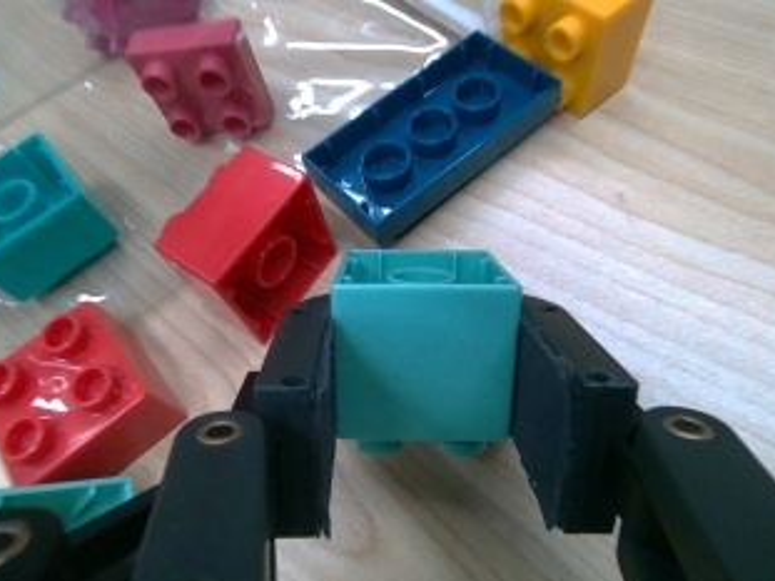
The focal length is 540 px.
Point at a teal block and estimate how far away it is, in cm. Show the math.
Location: (424, 360)
Opposite edges: (337, 349), (514, 349)
Size in pixels = 514 - 337 = 177 px
True size ≈ 2.6 cm
Depth = focal length * true size / size in pixels = 540 * 2.6 / 177 = 7.9 cm
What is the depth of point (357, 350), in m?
0.081
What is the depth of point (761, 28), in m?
0.155
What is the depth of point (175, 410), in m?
0.122
